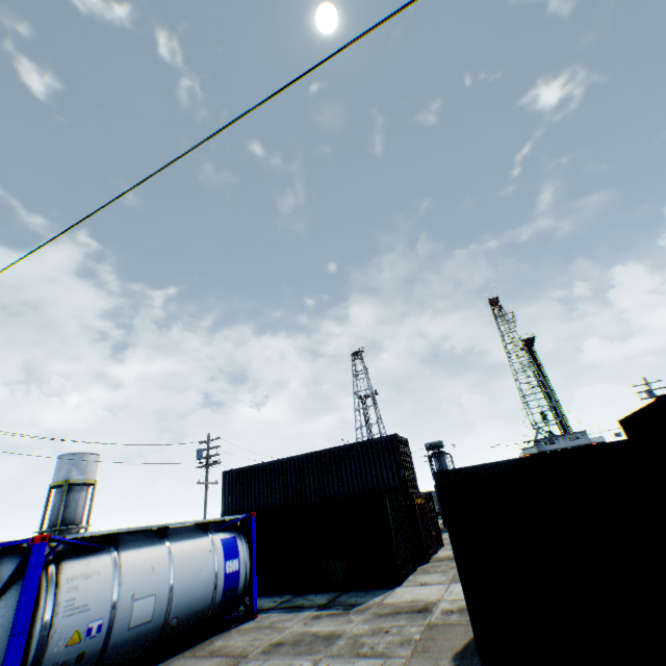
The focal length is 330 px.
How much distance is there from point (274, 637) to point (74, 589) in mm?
4972

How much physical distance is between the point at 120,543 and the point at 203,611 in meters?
3.31

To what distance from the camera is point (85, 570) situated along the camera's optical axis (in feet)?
23.5

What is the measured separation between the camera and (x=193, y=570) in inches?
365

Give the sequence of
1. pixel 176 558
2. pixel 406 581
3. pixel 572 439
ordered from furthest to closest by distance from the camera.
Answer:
pixel 572 439 → pixel 406 581 → pixel 176 558

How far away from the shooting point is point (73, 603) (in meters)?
6.70

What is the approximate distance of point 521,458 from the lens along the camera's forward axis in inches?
199

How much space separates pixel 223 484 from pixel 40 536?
654 inches

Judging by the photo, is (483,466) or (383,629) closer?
(483,466)

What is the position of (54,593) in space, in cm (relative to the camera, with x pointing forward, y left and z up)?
(651, 544, -510)

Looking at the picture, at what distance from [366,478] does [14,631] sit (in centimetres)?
1476

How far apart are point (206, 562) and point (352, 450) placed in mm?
10631

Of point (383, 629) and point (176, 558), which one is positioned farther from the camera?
point (176, 558)

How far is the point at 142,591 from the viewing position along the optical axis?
26.0ft

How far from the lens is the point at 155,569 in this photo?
27.6 feet

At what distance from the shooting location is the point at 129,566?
7918 mm

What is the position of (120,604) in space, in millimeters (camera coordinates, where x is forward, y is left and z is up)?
(7426, 4746, -6045)

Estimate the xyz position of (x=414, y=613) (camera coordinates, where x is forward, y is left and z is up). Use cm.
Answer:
(888, -218, -747)

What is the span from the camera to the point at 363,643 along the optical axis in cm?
742

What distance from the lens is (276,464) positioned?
20.9 m

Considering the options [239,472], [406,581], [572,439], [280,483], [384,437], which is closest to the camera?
[406,581]

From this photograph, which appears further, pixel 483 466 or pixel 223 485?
pixel 223 485

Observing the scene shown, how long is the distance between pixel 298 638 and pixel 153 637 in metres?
3.48
